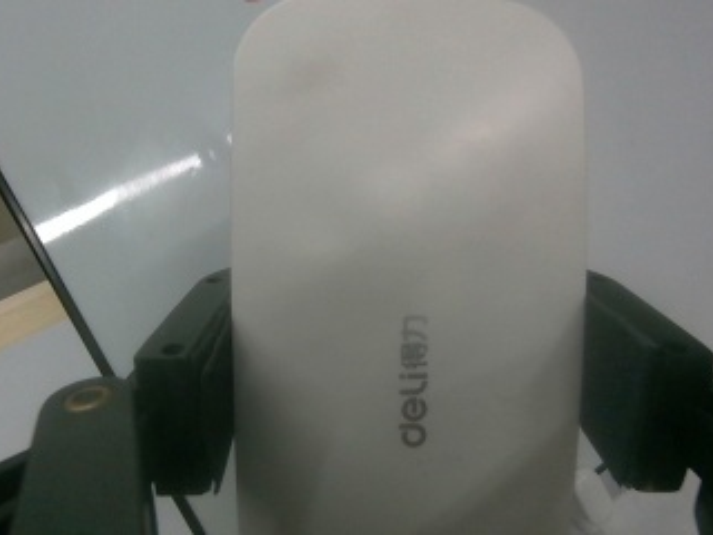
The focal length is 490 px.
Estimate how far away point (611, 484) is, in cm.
21.5
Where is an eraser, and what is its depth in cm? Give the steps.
Position in the image: (404, 277)
Opposite edges: (232, 267), (584, 267)
Size in the image = 584 - 232 = 352 px
True size ≈ 6.3 cm
Distance from the camera = focal length · true size / size in the image = 490 · 6.3 / 352 = 8.8 cm
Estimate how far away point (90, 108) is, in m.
0.147
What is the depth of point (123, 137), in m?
0.150
